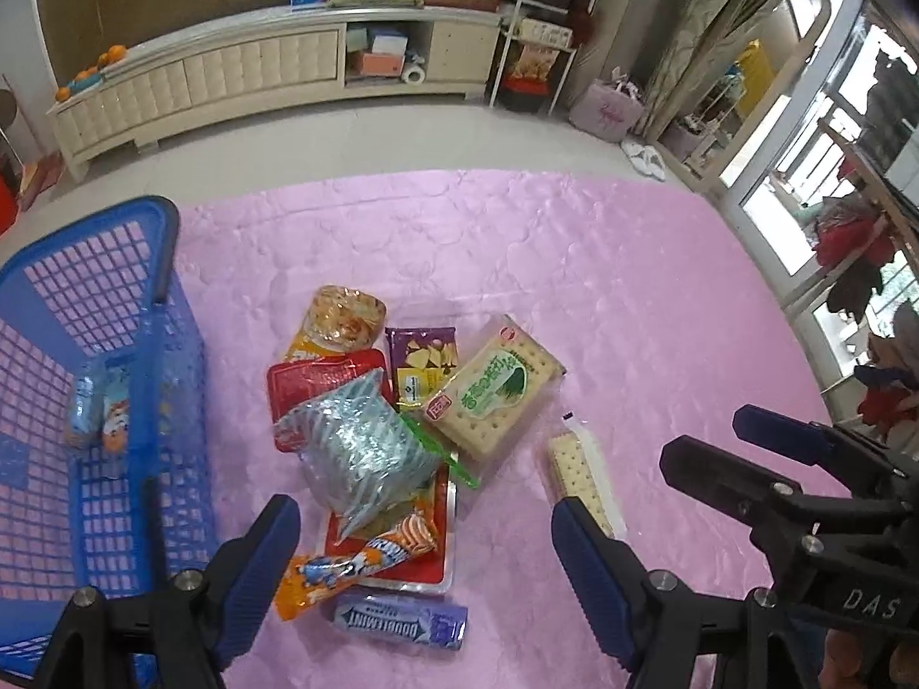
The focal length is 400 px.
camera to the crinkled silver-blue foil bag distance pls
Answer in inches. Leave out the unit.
7.9
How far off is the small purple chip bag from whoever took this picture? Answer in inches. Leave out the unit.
10.3
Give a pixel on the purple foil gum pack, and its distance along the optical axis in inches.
(402, 623), 7.4 inches
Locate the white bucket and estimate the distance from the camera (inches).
not in the image
